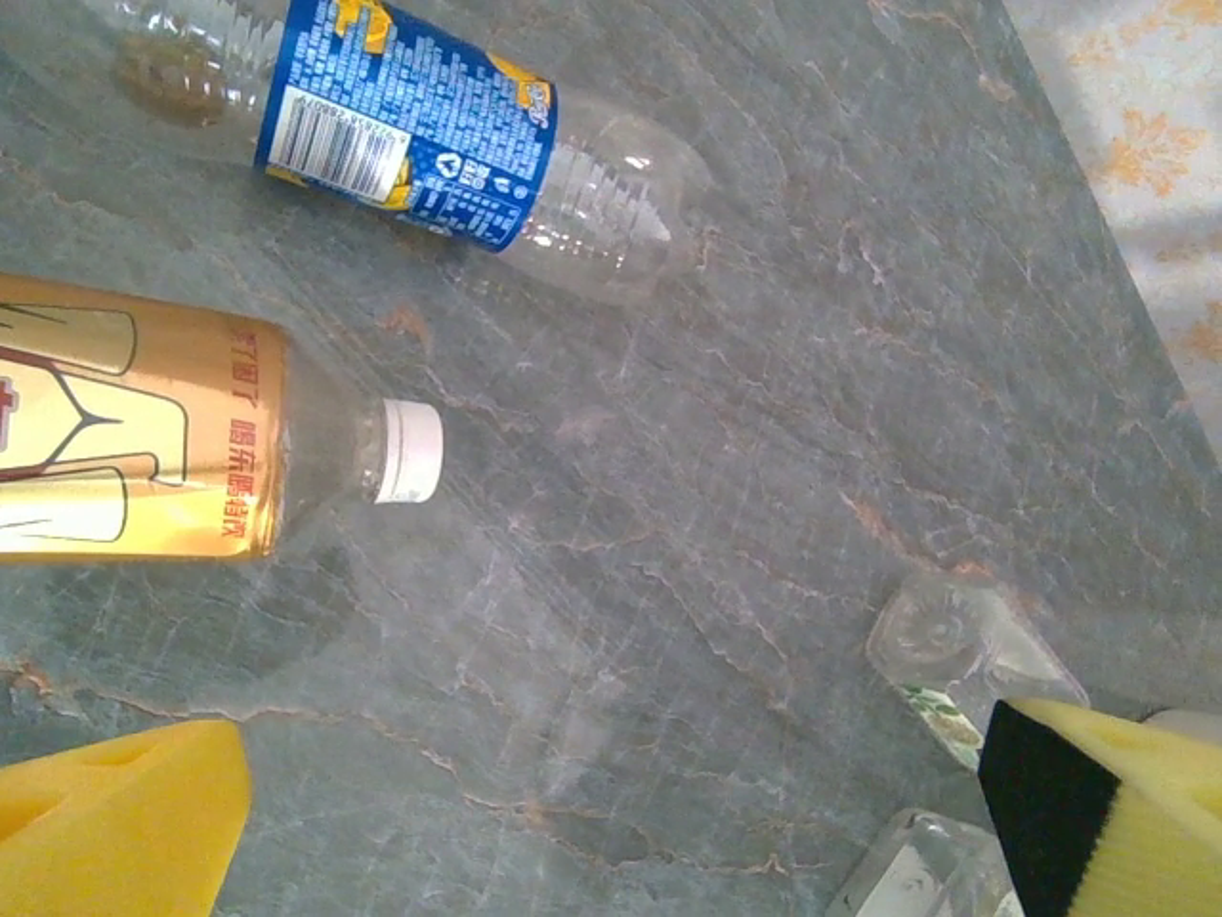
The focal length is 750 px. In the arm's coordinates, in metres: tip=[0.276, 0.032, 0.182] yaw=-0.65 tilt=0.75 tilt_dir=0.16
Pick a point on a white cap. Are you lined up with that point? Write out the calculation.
White cap: at (413, 425)
Spot straight below the gripper: (325, 603)
Error right in the image ≈ 0.014 m
Error up in the image ≈ 0.054 m
Image right, in the arm's axes = (cos(yaw), sin(yaw)) = (cos(-0.65), sin(-0.65)) = (0.796, -0.605)
Image up, in the arm's axes = (-sin(yaw), cos(yaw)) = (0.605, 0.796)
Move = error right × image right + error up × image up = 0.014 × (0.796, -0.605) + 0.054 × (0.605, 0.796) = (0.044, 0.035) m
New position = tip + move = (0.276, 0.032) + (0.044, 0.035) = (0.320, 0.067) m
Length of the move = √(0.044² + 0.035²) = 0.056 m
Lined up (within 0.02 m)? 0.056 ≥ 0.02, so no
